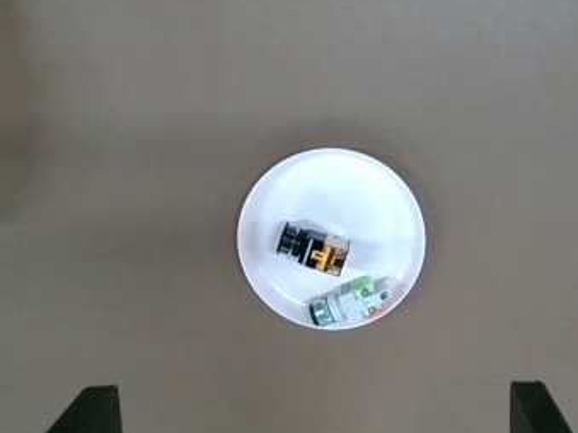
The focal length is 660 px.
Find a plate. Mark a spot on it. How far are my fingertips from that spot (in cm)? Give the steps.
Where the fingertips would meet: pixel (315, 396), depth ≈ 16.4 cm
Plate: pixel (338, 191), depth ≈ 65.0 cm
Ahead = object depth - fingertip depth = 65.0 - 16.4 = 48.6 cm
Right of the fingertips ≈ -0.9 cm
Down from the fingertips ≈ -2.5 cm
Distance = √(ahead² + right² + down²) = √(48.6² + (-0.9)² + (-2.5)²) = 48.7 cm
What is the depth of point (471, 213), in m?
0.657
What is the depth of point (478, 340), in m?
0.680
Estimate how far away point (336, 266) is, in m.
0.635
